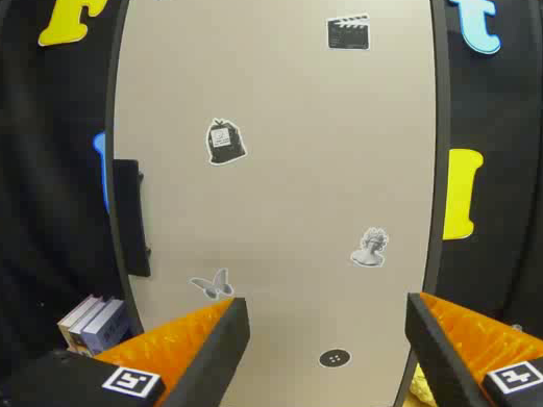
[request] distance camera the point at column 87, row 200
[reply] 82.1 centimeters
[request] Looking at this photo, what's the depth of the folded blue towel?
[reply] This photo doesn't show any folded blue towel.
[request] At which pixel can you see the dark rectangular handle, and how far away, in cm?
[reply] column 130, row 215, 40.2 centimeters
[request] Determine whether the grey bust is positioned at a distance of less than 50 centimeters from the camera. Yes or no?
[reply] Yes
